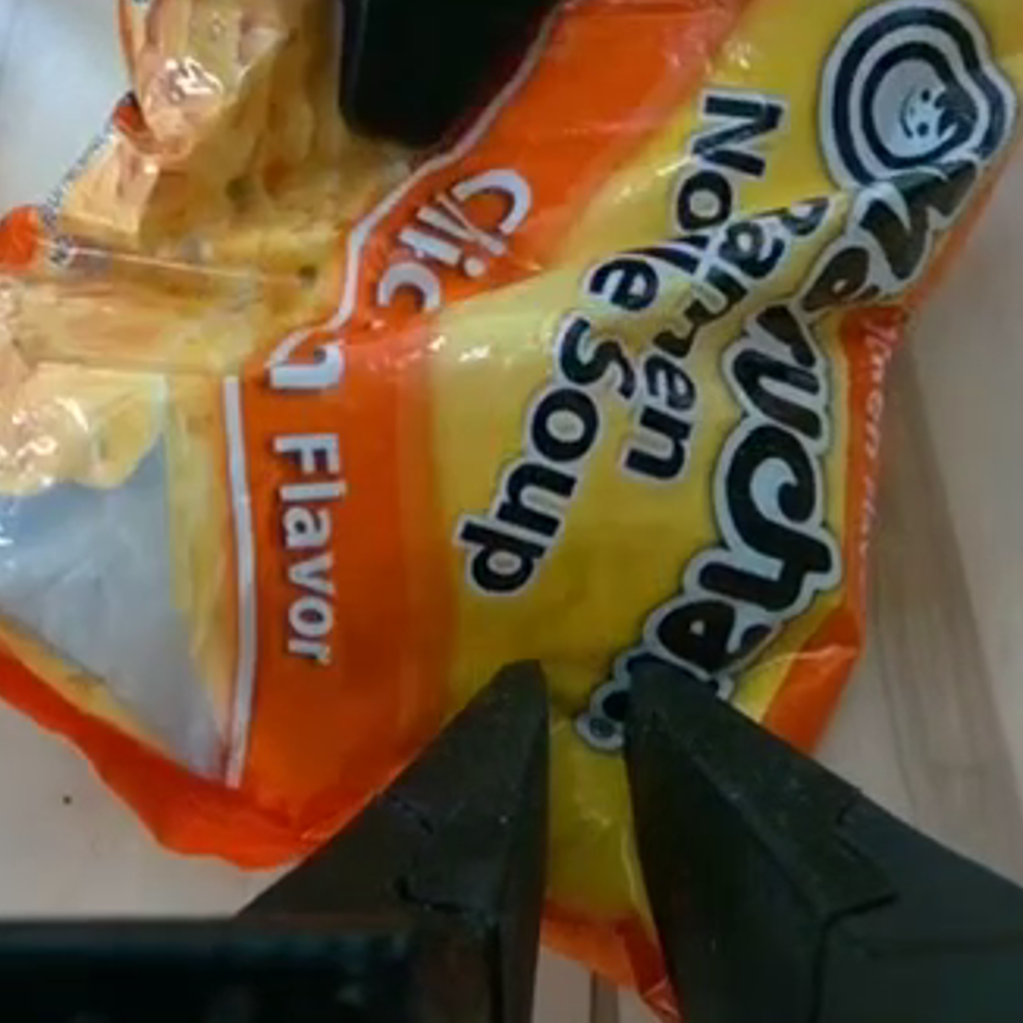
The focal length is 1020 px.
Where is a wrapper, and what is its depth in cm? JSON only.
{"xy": [381, 422], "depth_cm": 9.6}
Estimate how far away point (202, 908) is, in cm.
11.9
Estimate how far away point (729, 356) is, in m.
0.101
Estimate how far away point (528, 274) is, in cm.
10.3
